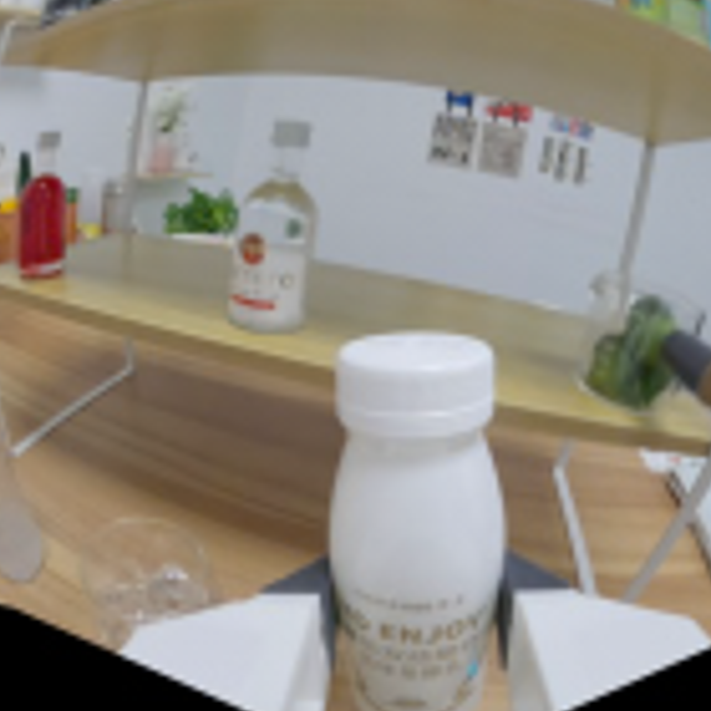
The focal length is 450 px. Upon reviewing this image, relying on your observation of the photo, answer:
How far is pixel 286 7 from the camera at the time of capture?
16.2 centimetres

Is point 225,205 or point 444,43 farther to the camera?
point 225,205

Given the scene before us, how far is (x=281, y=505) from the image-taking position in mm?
323

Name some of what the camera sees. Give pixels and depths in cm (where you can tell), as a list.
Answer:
- clear glass cup (149, 576)
- orange-and-white label (271, 256): 18.9 cm
- two-tier wooden shelf (347, 22): 17.8 cm
- white milk bottle (418, 530): 8.8 cm
- green plant (642, 358): 16.4 cm
- red bottle (43, 225): 22.5 cm

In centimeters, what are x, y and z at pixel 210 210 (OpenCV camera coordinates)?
(-49.5, -47.5, 137.8)

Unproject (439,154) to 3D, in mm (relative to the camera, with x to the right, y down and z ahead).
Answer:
(355, -892, 1807)

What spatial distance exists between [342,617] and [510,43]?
24.1cm

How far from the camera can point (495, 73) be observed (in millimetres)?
225

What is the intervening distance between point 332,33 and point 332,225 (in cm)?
188.8

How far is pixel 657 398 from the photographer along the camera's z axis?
0.562 ft

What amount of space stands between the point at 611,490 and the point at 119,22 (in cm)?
54.1

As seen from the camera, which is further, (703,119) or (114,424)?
(114,424)

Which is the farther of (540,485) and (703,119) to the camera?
(540,485)

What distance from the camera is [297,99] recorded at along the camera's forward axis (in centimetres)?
184.9

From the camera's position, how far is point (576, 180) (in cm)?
169.9

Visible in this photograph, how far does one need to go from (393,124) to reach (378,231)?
0.505 meters

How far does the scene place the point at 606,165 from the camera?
1.634 m

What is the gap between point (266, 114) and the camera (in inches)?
74.93
